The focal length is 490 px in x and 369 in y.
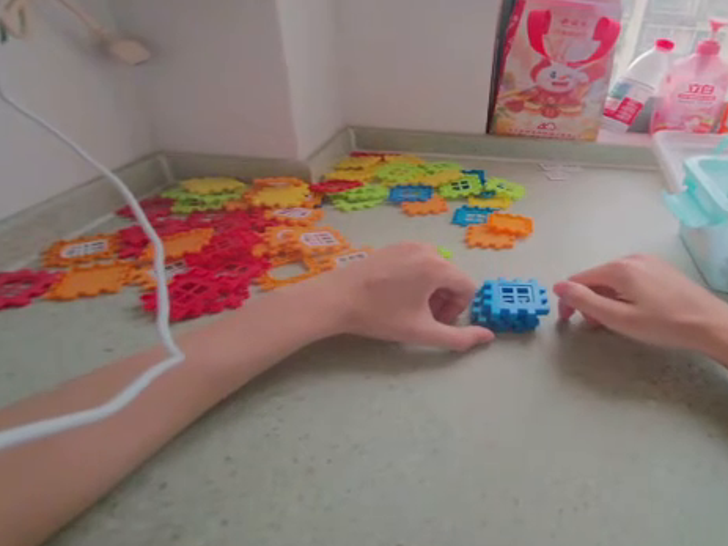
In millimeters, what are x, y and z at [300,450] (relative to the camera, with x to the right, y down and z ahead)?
(-29, 130, 356)

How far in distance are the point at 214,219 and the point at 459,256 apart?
26.7 cm

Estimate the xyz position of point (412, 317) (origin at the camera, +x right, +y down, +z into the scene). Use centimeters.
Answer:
(3.6, 4.2, 38.1)

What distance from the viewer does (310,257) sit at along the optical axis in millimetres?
514

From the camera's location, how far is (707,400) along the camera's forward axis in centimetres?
32.9

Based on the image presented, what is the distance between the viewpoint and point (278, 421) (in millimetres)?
374

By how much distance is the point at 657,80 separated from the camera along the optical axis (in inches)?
23.98

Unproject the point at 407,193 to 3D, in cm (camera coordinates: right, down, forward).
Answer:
(4.9, -12.6, 61.3)

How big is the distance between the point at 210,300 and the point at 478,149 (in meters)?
0.445

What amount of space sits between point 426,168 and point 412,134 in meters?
0.110

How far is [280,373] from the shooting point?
1.326ft

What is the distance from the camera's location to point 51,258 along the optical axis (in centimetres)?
56.0

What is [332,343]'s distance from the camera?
0.413 m

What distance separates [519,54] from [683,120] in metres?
0.299

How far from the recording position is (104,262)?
21.54 inches

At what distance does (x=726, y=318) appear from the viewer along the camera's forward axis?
0.301 m
